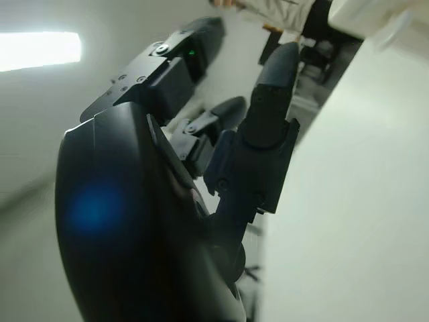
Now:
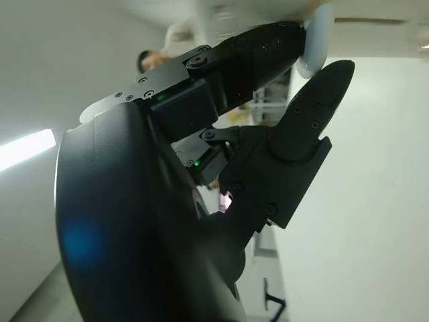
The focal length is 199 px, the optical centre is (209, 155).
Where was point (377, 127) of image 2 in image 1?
[419, 123]
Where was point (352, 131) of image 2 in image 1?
[396, 125]
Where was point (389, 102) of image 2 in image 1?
out of view
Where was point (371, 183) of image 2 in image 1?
[393, 164]
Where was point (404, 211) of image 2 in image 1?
[412, 184]
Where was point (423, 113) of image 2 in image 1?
out of view
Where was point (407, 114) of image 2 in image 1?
out of view
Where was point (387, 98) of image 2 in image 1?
out of view
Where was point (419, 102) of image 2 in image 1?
out of view
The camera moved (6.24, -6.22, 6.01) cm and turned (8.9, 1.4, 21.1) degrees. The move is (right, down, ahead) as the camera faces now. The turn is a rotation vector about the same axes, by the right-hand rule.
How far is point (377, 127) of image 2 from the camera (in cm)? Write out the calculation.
In image 1: (419, 123)
Lens distortion: too large to triangulate
Depth by eye ≈ 19.0 cm
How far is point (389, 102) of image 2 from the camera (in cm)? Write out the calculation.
In image 1: out of view, so can't triangulate
Depth by eye ≈ 17.2 cm
